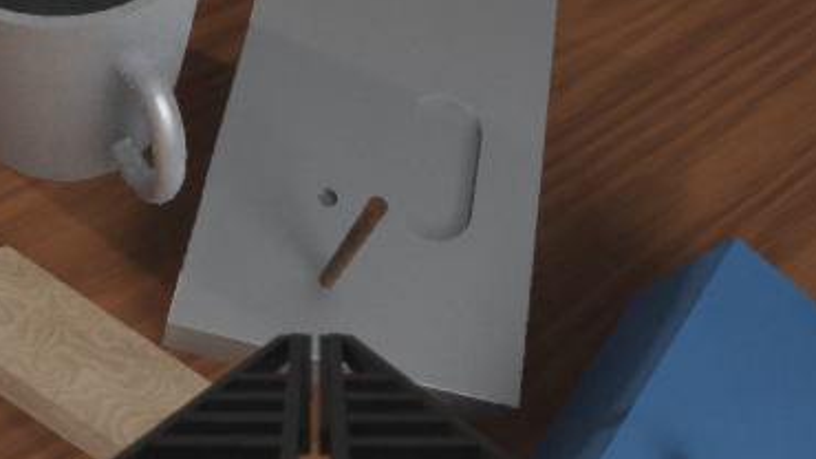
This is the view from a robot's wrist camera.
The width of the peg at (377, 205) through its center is 0.6 cm.
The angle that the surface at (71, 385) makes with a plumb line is 36 degrees.
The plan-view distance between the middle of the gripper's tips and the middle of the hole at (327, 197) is 10.4 cm.
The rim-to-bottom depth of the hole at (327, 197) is 0.5 cm.
